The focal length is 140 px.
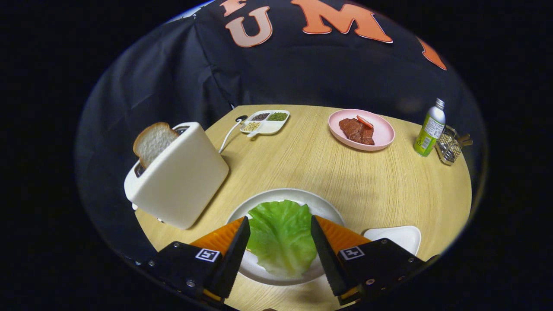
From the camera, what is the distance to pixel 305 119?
18.38 inches

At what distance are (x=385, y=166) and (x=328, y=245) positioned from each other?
0.283m

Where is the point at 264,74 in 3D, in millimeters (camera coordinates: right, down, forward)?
(-87, -541, 629)

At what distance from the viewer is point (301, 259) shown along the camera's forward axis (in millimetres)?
156

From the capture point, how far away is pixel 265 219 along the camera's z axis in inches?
8.41

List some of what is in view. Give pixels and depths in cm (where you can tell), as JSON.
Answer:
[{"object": "white plate", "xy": [322, 206], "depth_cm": 21.7}, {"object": "lettuce leaf", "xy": [282, 236], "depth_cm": 19.0}, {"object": "bread slice", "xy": [152, 141]}, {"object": "toaster", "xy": [179, 175], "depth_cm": 20.3}]

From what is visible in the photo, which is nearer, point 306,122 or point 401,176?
point 401,176

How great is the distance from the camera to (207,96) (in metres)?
0.765

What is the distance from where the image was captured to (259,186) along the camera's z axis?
0.303 m

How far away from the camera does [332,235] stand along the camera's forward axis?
0.314ft

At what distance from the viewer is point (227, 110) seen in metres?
0.915

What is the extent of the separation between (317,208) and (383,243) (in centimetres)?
16.8

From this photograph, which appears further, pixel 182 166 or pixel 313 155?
pixel 313 155

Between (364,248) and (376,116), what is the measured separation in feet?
1.530

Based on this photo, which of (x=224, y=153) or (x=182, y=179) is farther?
(x=224, y=153)

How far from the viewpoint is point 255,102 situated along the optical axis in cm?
85.0

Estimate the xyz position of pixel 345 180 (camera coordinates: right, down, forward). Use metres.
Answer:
(0.134, 0.046, 0.267)

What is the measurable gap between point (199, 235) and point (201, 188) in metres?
0.121
